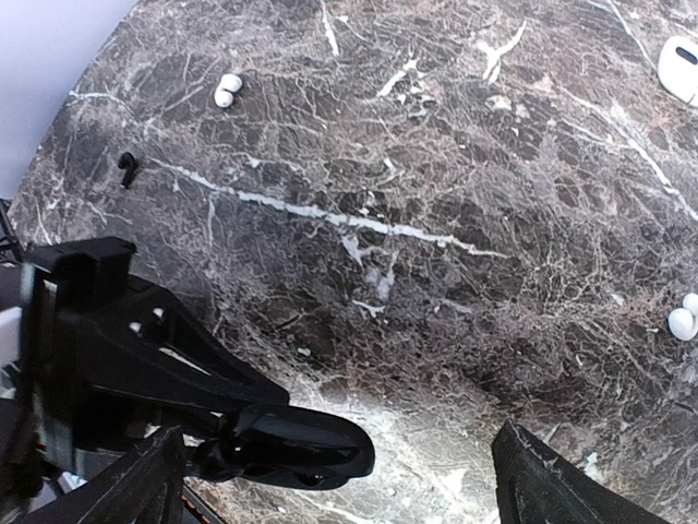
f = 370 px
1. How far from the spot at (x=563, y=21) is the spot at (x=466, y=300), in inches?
8.7
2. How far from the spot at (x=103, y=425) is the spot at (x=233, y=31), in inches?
12.9
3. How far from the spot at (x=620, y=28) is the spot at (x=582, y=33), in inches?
1.4
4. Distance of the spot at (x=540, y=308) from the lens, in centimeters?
17.8
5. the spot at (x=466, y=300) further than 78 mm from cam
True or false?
true
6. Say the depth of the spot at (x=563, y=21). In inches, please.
7.9
